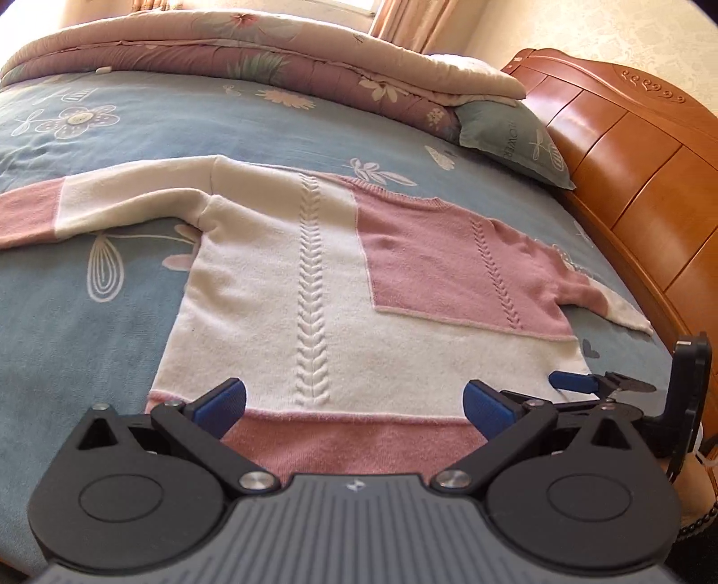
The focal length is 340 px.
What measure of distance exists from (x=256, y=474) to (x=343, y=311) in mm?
207

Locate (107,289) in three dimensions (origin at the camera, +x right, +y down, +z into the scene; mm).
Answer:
(-188, -11, 202)

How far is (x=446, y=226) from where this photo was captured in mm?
425

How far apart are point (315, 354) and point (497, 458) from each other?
0.173 meters

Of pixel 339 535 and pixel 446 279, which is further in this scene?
pixel 446 279

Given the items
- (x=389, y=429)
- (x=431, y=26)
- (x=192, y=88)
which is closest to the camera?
(x=389, y=429)

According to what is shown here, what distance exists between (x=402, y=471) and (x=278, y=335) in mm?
124

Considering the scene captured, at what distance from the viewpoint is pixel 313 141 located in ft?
1.730

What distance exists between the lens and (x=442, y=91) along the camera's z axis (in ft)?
2.808

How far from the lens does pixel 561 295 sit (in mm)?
404

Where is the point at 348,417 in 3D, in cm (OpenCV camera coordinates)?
(-0.5, 7.1, 20.1)

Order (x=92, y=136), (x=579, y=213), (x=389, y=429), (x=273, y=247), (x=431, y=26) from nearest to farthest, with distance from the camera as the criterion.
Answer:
1. (x=389, y=429)
2. (x=273, y=247)
3. (x=92, y=136)
4. (x=579, y=213)
5. (x=431, y=26)

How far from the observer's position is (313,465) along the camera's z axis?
17.5cm

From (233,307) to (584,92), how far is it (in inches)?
55.88

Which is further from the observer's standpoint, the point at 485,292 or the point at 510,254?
the point at 510,254

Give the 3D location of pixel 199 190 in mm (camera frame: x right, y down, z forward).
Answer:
(-144, -104, 273)

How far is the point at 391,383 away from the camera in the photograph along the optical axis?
0.232 meters

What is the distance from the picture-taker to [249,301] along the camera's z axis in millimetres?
241

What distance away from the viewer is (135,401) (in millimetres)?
162

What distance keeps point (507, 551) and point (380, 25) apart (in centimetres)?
254.0

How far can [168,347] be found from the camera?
186mm

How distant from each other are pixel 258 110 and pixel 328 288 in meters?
0.486

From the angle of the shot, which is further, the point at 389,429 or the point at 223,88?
the point at 223,88
